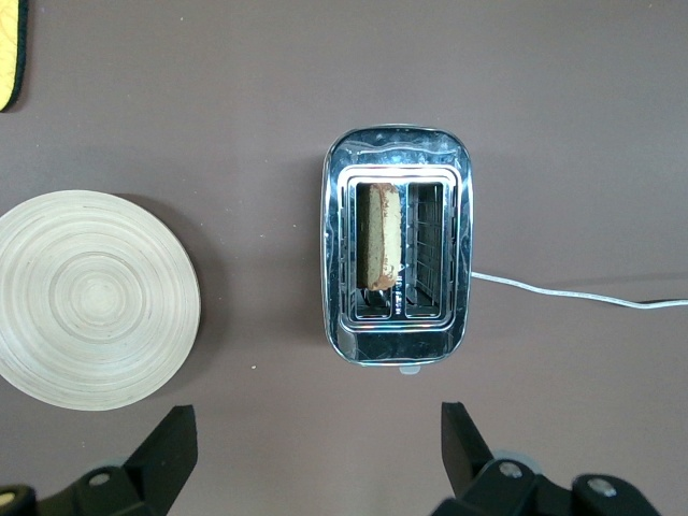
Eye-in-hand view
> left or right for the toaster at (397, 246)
right
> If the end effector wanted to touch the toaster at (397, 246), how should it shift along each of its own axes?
2.5 in right / 1.7 in up / 10.4 in forward
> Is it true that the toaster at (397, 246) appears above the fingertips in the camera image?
yes
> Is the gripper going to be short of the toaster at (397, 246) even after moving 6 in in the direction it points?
yes
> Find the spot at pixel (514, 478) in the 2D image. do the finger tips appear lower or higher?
higher
